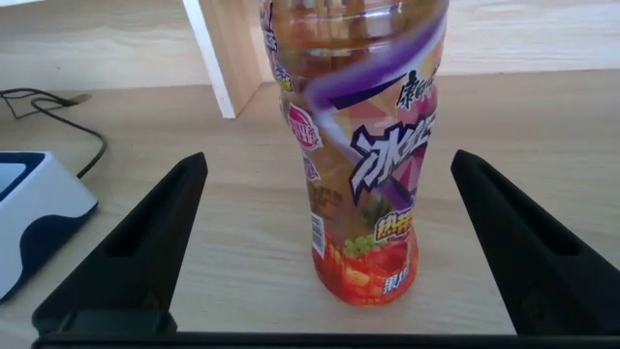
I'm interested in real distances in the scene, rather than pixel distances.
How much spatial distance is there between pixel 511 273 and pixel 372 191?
0.05 metres

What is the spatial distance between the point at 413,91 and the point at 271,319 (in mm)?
153

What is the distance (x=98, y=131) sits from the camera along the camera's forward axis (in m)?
0.41

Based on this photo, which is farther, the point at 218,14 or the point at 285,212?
the point at 218,14

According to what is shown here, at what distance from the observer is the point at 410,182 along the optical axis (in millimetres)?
128

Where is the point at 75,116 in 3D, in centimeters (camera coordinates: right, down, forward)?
(-33.8, -8.7, 45.6)

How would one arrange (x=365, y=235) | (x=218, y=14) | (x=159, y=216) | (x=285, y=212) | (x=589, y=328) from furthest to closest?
1. (x=218, y=14)
2. (x=285, y=212)
3. (x=365, y=235)
4. (x=159, y=216)
5. (x=589, y=328)

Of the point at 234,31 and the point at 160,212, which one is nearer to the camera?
the point at 160,212

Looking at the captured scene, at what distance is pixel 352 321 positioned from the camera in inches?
7.06

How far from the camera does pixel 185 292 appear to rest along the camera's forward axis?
0.21 m

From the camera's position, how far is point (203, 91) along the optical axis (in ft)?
1.46

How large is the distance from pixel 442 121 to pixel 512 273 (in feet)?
0.80

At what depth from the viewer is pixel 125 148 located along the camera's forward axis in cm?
36.5

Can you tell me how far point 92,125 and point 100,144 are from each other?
6.5cm

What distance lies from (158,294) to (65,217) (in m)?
0.24

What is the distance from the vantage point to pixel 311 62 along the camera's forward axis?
88 mm

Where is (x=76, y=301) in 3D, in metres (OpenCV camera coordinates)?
(-0.047, 0.025, 0.063)

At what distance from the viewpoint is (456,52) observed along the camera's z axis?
0.35 m

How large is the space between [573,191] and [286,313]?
214mm

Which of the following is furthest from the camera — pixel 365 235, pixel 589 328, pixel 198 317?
pixel 198 317

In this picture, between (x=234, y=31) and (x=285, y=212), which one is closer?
(x=285, y=212)

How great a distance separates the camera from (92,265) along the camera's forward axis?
0.234 ft

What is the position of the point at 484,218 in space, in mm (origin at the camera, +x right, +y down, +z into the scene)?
(55, 13, 98)
